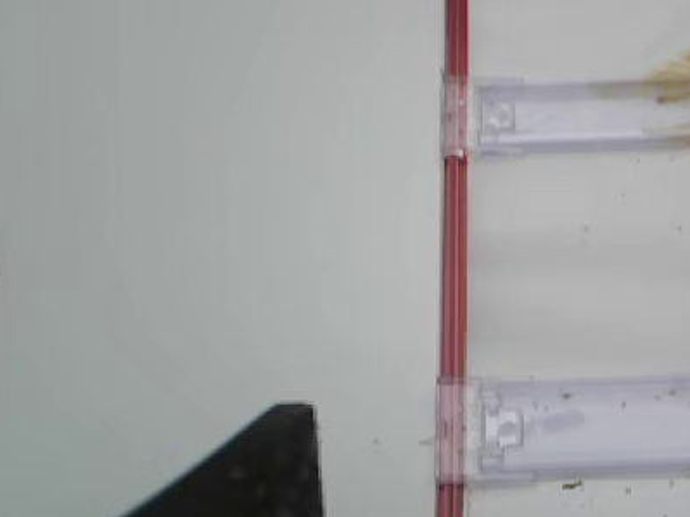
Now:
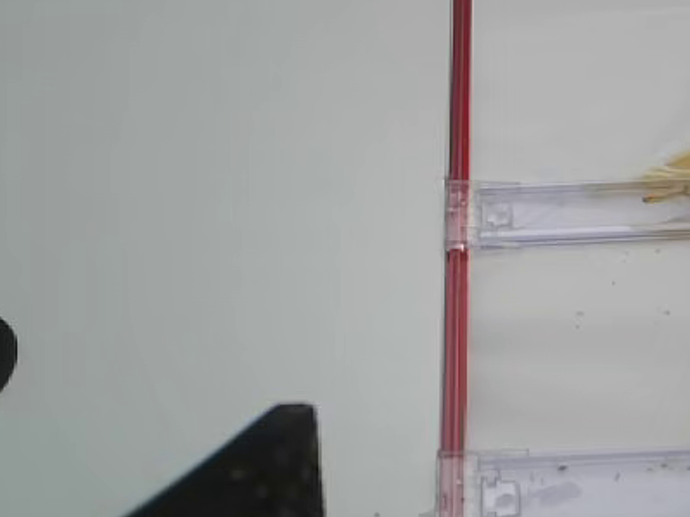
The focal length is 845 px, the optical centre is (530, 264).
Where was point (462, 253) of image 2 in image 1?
[461, 160]
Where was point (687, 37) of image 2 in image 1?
out of view
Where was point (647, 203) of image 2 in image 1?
[662, 104]
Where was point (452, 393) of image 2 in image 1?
[451, 314]
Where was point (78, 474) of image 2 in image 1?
[61, 398]
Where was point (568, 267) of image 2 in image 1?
[574, 176]
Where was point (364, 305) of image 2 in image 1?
[355, 217]
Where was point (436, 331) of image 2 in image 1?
[433, 246]
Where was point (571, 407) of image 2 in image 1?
[576, 330]
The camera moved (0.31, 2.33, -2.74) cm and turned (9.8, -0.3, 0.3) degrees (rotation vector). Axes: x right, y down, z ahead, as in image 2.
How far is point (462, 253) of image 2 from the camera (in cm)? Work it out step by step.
Same point in image 1: (461, 160)
Lens distortion: small
With the camera's turn undone = (461, 160) rotated by (-9.8, 0.3, -0.3) degrees = (466, 305)
Disparity in y = 305 - 253 = 52 px
Pixels from centre = 305 - 264 = 41 px
Depth = (focal length × move down - pixels from centre × move ahead) / disparity = (845 × 2.33 - 41 × (-2.74)) / 52 = (1968.85 - (-112.34)) / 52 = 2081.19 / 52 = 40.0 cm
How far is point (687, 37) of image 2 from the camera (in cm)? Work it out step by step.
Same point in image 1: out of view, so can't triangulate
Depth by eye ≈ 47.5 cm
